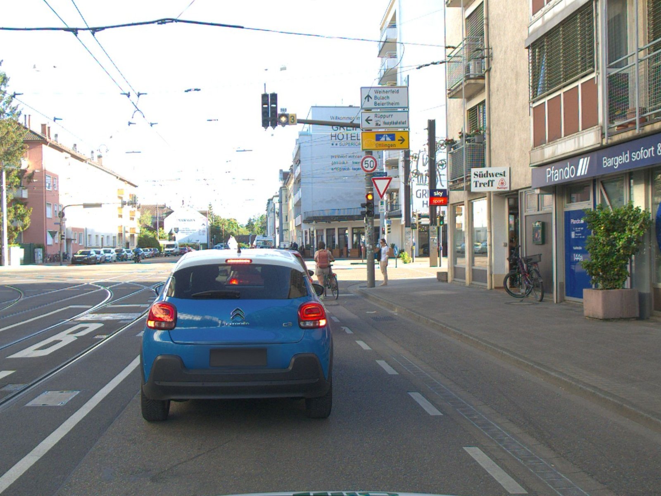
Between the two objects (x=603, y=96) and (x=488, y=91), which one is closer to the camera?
(x=603, y=96)

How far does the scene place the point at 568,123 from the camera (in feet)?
43.7

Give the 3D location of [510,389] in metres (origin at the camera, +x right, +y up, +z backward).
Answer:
(1.92, -1.44, -7.22)

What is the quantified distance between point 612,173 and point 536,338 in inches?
165

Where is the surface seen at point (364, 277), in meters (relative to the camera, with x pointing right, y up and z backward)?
(1.56, -1.27, -30.46)

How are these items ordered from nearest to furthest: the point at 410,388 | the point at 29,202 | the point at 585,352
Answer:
the point at 410,388 → the point at 585,352 → the point at 29,202

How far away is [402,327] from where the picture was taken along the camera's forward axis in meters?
12.6

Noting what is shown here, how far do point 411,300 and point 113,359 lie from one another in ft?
31.1

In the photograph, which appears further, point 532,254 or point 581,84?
point 532,254

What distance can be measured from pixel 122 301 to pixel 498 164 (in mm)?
10979

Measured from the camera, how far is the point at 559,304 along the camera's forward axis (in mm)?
14398

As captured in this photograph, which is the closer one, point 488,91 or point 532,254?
point 532,254

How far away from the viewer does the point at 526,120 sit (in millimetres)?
16607

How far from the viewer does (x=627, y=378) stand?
7089mm

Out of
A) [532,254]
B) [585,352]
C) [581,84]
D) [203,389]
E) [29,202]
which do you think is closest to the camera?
[203,389]

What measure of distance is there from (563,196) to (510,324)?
14.7 ft

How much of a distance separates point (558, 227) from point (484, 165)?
4.81 metres

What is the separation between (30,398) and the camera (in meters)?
6.74

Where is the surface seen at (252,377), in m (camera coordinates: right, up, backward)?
(-0.64, -1.02, -5.50)

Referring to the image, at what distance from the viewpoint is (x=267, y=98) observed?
2291 cm

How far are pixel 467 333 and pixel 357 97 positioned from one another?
14.0m

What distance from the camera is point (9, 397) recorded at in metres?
6.83

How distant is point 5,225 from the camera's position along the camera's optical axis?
57793 millimetres
